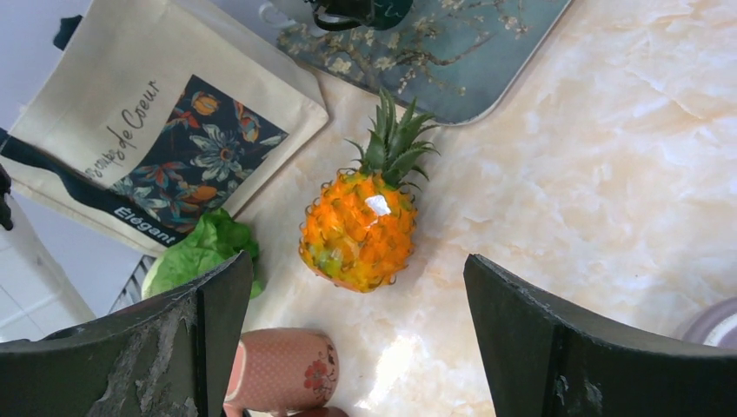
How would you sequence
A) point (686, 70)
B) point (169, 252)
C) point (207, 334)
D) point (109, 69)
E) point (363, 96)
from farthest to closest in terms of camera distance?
1. point (363, 96)
2. point (169, 252)
3. point (109, 69)
4. point (686, 70)
5. point (207, 334)

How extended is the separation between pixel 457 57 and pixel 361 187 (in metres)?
0.205

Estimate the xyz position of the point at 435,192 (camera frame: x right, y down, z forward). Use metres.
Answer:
(0.067, -0.019, 0.378)

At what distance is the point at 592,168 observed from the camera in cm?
30.3

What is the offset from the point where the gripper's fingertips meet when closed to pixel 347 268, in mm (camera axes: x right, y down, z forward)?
(-13, 25, 150)

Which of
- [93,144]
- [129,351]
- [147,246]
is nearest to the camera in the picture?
[129,351]

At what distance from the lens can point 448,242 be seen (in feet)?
1.155

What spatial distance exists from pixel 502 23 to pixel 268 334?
393mm

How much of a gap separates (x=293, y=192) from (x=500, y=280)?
0.417m

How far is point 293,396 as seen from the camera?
0.332 metres

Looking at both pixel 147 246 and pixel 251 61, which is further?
pixel 147 246

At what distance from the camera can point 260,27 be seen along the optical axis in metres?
0.618

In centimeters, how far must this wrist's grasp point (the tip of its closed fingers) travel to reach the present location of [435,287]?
21.2

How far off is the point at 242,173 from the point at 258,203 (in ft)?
0.176

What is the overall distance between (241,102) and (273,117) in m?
0.044

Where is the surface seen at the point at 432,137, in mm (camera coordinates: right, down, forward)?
(68, -79, 404)

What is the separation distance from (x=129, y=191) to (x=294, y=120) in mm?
222

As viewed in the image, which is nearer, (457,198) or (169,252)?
(457,198)

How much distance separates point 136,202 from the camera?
1.568ft

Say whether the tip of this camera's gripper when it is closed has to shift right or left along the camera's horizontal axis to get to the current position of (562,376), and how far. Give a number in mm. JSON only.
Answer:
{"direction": "right", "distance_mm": 44}

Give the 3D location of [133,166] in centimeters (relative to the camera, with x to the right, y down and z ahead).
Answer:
(-26.8, -5.1, 42.4)

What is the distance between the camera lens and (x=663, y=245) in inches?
10.20

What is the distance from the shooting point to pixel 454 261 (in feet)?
1.125

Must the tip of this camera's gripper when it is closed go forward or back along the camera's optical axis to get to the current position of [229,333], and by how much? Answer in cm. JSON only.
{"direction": "back", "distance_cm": 2.6}

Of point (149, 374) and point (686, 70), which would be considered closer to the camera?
point (149, 374)

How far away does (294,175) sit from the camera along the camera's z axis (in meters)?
0.514

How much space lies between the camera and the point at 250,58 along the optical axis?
0.431m
